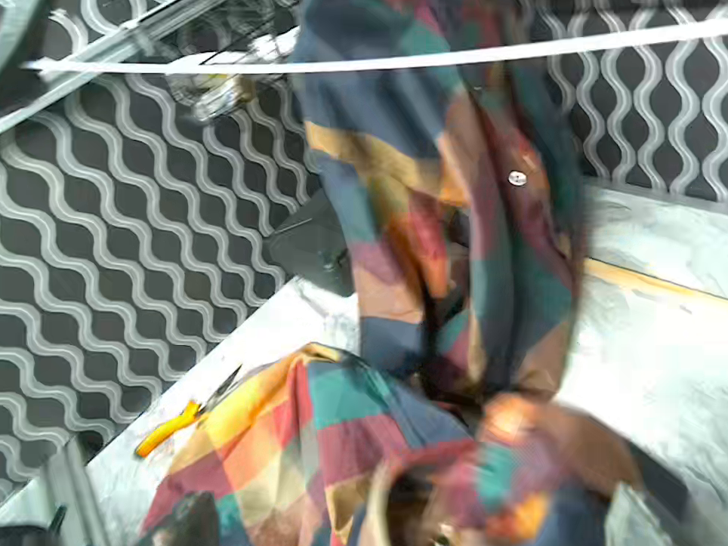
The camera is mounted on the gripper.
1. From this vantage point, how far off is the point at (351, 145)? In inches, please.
14.8
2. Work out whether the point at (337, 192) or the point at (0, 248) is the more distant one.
point at (0, 248)
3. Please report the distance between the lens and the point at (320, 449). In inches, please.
13.9
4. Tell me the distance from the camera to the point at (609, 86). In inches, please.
24.0
